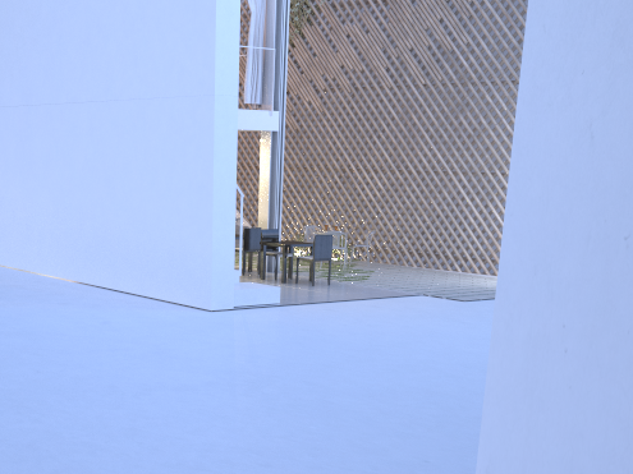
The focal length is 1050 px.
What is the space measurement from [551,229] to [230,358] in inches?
123

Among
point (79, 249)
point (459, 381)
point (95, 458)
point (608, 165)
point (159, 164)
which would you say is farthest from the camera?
point (79, 249)

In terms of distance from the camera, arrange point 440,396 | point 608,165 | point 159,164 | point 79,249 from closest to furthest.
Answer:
point 608,165
point 440,396
point 159,164
point 79,249

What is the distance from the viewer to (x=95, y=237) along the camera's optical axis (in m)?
8.74

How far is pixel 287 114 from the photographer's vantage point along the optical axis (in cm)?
1250

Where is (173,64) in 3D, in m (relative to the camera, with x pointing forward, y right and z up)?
(7.79, -0.99, 1.11)

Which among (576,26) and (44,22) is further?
(44,22)

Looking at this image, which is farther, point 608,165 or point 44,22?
point 44,22

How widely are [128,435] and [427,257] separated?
742 centimetres

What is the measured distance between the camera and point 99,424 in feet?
13.6

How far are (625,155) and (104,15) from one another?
6.37m

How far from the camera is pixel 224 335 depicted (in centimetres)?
651

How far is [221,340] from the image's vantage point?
6.32 metres

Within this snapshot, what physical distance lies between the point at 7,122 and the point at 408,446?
6.88 metres

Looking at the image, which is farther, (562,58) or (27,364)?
(27,364)

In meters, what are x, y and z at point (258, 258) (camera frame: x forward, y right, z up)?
(9.99, -0.53, -0.21)

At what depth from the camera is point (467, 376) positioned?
5.47 m

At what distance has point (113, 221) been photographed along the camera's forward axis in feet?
27.9

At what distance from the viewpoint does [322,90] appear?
1216 centimetres

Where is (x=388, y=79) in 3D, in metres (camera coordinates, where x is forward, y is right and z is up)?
(11.53, 0.68, 1.45)

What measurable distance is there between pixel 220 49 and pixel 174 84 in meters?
0.52

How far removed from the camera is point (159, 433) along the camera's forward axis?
4.05m

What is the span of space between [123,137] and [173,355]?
2.99 metres
